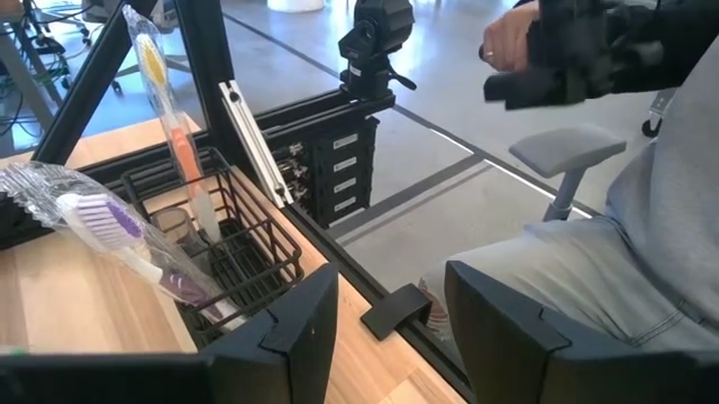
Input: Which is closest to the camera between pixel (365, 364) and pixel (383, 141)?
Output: pixel (365, 364)
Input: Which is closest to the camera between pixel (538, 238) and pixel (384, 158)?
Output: pixel (538, 238)
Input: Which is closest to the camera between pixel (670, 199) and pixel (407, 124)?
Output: pixel (670, 199)
